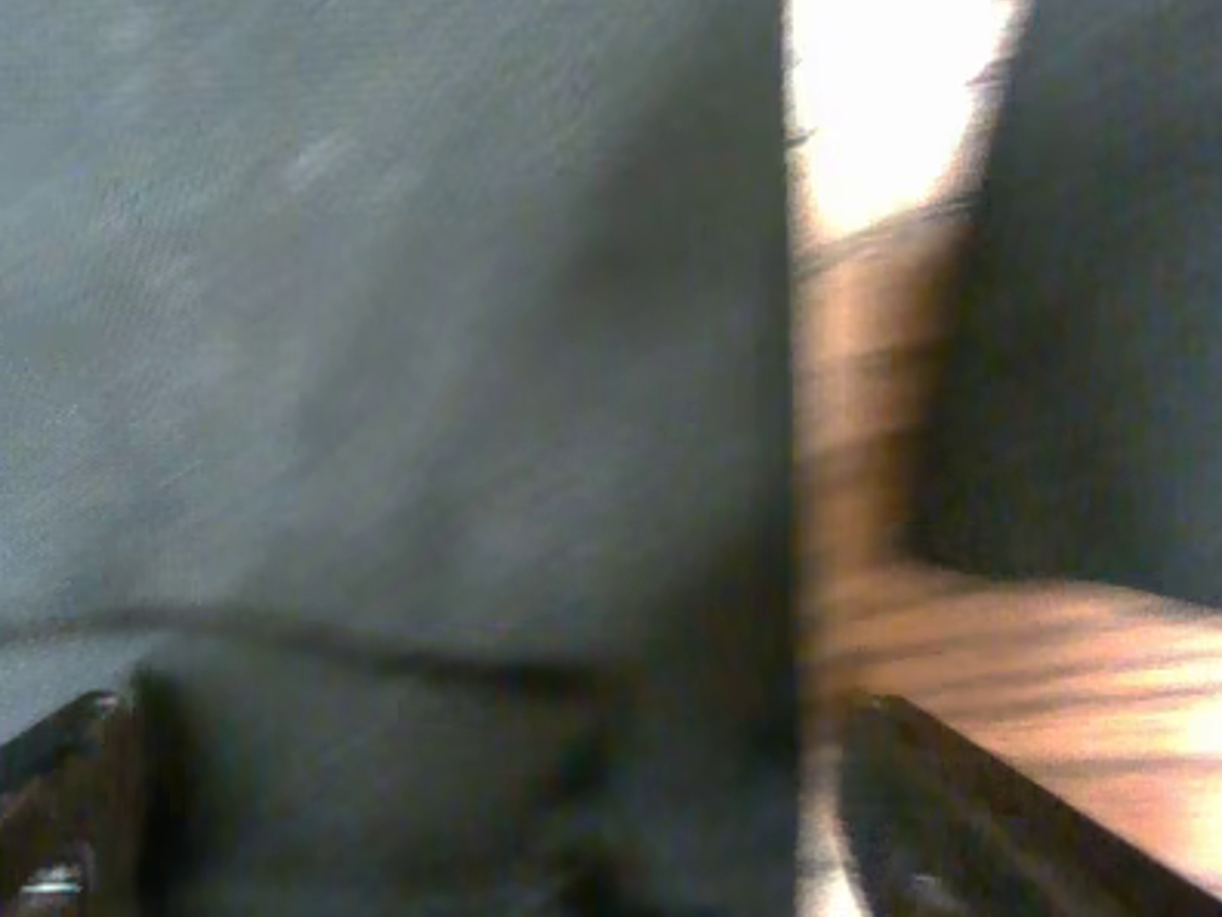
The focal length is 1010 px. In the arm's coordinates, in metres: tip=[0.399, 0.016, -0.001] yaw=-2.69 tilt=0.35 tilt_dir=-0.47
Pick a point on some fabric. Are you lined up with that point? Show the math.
Fabric: at (149, 189)
Going straight down, the gripper lands at: (501, 714)
Error right in the picture ≈ -0.039 m
Error up in the picture ≈ 0.052 m
Picture right, in the arm's axes = (cos(yaw), sin(yaw)) = (cos(-2.69), sin(-2.69)) = (-0.900, -0.436)
Picture up, in the arm's axes = (-sin(yaw), cos(yaw)) = (0.436, -0.900)
Move = error right × picture right + error up × picture up = -0.039 × (-0.900, -0.436) + 0.052 × (0.436, -0.900) = (0.058, -0.030) m
Target = tip + move = (0.399, 0.016) + (0.058, -0.030) = (0.457, -0.014) m
Distance to move = √(0.058² + (-0.030)²) = 0.065 m
Lined up (within 0.02 m)? 0.065 ≥ 0.02, so no
